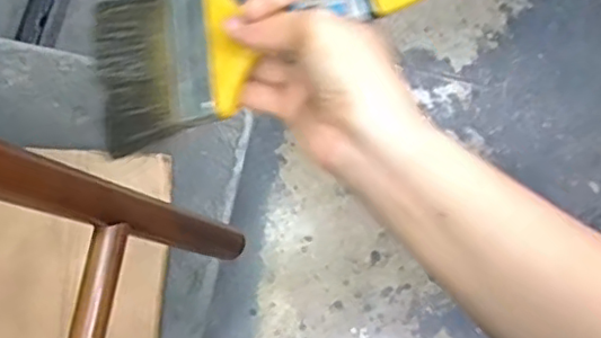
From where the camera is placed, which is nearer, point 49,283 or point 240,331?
point 49,283

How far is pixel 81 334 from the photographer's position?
0.55m

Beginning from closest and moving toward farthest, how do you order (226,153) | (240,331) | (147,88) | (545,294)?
(545,294), (147,88), (226,153), (240,331)

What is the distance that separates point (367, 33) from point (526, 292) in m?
0.16

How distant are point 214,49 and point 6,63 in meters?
0.73

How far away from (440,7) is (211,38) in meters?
1.23

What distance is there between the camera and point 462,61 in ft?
5.09

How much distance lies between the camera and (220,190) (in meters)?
1.02

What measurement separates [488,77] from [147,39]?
1.22 m

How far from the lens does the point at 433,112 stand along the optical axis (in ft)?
5.00

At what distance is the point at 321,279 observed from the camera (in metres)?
1.40

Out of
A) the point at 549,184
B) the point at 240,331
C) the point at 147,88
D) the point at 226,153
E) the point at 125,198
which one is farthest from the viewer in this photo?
the point at 549,184

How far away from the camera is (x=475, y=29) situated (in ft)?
5.16

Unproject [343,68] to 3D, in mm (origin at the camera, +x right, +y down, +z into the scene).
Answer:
(22, -53, 365)

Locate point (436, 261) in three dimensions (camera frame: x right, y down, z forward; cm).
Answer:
(7.3, 5.0, 37.6)

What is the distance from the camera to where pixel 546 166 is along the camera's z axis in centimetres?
148.7

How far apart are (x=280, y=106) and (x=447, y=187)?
11.9 cm

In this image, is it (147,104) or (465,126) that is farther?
(465,126)

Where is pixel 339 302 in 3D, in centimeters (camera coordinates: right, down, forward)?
(7.9, 27.0, 139.0)

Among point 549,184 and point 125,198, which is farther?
point 549,184

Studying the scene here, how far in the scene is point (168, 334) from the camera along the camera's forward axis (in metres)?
0.94

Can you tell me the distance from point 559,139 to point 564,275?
4.095ft

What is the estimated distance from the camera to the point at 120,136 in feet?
1.46
